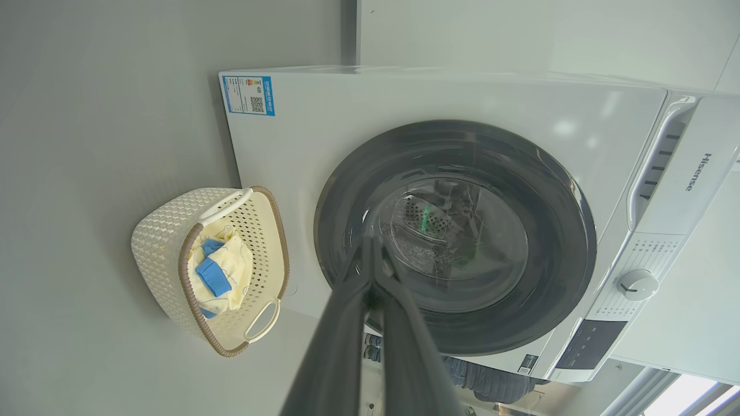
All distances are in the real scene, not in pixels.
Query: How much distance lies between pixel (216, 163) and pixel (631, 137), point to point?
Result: They're about 676 mm apart.
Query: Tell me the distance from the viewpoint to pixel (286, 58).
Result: Looks like 728 mm.
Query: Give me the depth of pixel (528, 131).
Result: Depth: 401 mm.
